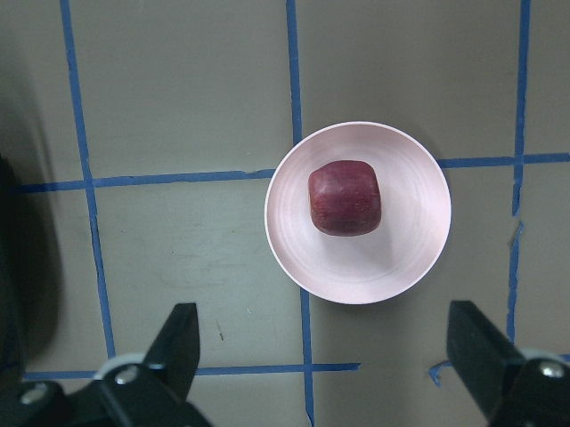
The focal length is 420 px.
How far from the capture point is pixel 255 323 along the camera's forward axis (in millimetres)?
497

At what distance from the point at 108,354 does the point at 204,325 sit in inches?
4.97

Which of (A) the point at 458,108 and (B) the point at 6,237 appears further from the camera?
(B) the point at 6,237

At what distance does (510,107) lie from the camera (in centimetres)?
44.4

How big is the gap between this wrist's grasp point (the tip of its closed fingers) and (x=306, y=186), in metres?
0.30

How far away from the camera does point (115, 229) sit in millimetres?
479

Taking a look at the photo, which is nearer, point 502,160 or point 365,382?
point 502,160

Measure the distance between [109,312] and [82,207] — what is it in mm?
129

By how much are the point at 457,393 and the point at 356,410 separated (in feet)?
0.41

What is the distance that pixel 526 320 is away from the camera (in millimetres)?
487

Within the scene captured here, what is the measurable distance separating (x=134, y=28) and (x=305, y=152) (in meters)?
0.22

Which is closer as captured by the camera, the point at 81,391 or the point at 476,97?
the point at 81,391

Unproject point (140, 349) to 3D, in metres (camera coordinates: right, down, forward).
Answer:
(-0.185, 0.167, 0.507)

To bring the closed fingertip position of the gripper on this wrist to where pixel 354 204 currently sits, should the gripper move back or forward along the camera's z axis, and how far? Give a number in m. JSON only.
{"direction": "forward", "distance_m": 0.223}

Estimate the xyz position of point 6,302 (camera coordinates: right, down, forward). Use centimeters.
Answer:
(-30.5, 9.7, 44.3)

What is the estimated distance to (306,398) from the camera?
513 mm

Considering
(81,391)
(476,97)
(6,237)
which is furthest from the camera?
(6,237)

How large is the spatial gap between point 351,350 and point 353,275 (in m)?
0.10

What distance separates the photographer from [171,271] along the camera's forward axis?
1.600 feet

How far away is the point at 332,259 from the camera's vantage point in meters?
0.47

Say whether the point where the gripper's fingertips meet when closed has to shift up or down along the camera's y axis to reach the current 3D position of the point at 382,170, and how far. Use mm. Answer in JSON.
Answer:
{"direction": "up", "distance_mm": 84}

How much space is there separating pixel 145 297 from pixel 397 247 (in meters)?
0.30

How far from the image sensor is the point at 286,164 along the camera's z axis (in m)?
0.44

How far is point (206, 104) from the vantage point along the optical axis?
0.45 meters

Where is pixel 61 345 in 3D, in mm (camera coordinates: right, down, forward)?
(-282, 164, 508)

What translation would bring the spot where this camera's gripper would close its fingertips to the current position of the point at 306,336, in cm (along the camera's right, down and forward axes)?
(0.6, 11.1, 33.9)

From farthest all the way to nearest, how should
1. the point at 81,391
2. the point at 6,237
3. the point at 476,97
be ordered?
the point at 6,237
the point at 476,97
the point at 81,391
